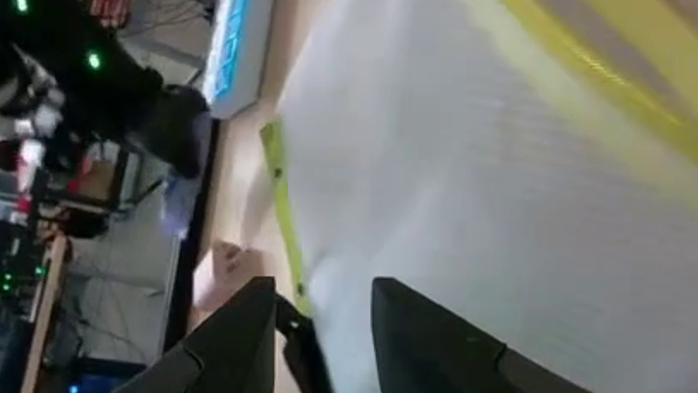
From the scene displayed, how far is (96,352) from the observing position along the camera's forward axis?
317.0 centimetres

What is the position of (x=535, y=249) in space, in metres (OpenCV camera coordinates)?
(0.069, 0.020, 0.219)

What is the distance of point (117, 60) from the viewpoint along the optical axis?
0.39m

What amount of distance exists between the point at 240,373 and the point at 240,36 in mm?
485

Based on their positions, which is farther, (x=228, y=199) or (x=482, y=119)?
(x=228, y=199)

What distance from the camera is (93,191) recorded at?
4.09m

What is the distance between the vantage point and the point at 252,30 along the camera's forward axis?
0.52 metres

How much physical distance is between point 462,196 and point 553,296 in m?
0.06

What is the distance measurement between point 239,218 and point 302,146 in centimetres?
11.3

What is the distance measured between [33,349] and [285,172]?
292.2cm

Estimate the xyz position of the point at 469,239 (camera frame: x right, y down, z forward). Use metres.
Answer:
(0.051, 0.019, 0.248)

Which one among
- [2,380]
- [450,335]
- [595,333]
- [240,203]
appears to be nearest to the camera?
[450,335]

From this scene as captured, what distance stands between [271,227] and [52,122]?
0.18 metres

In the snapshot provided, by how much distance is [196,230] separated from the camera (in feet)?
1.82

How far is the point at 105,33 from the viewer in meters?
0.39

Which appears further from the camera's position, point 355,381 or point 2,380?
point 2,380

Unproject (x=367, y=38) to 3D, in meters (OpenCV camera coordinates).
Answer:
(0.010, -0.098, 0.353)

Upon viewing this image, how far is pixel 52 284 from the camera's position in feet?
9.20

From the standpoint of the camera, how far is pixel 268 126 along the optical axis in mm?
462

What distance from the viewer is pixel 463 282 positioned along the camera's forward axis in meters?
0.24

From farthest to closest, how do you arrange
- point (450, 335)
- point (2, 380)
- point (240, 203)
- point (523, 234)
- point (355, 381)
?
1. point (2, 380)
2. point (240, 203)
3. point (355, 381)
4. point (523, 234)
5. point (450, 335)

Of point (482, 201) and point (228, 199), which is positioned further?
point (228, 199)

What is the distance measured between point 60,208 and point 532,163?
4.39 m
